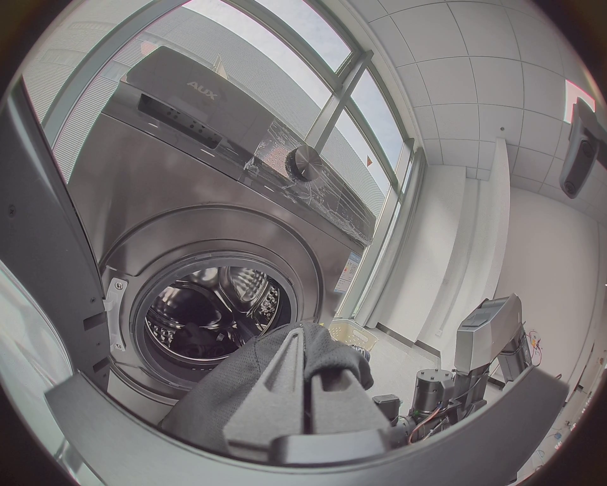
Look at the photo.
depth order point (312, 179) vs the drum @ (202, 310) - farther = the drum @ (202, 310)
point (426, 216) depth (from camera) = 206 cm
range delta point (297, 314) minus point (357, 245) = -6 cm
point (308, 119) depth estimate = 110 cm
